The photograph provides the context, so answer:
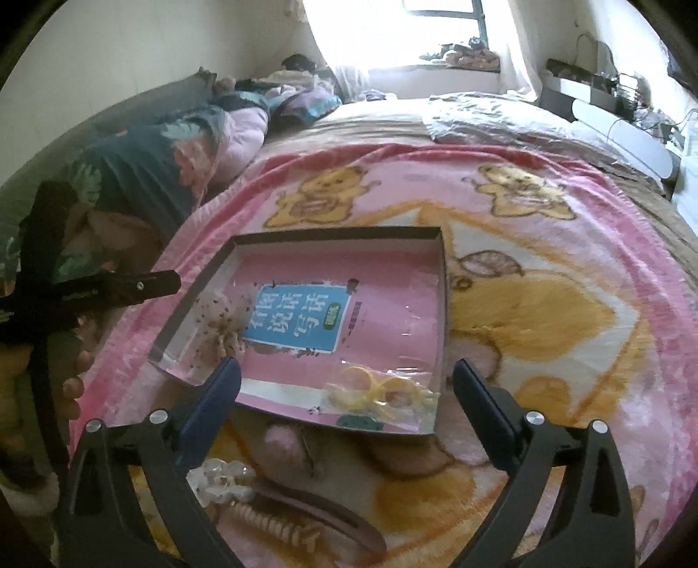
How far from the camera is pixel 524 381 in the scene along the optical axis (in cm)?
18.5

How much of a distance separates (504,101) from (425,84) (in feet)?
4.176

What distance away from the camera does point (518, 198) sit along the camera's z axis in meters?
0.369

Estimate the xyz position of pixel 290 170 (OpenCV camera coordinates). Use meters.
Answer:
(-0.132, -0.275, 0.584)

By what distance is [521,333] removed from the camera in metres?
0.216

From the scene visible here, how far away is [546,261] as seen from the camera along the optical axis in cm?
26.6

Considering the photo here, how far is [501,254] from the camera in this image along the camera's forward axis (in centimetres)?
29.3

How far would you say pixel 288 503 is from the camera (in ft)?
0.482

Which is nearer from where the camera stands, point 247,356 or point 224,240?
point 247,356

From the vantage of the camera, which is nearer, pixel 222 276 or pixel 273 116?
pixel 222 276

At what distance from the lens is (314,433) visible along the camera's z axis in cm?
19.5

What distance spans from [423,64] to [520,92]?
0.961m

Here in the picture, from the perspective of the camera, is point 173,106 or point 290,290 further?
point 173,106

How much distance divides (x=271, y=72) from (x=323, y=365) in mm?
2806

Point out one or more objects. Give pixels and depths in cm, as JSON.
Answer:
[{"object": "pink oval clip", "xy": [347, 517], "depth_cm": 13.8}, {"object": "bow", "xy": [218, 323], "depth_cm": 27.0}]

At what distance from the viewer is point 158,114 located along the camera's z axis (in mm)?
1070

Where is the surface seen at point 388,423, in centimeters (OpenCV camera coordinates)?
(3.0, 9.8, 17.4)

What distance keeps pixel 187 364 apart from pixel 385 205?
36.8cm
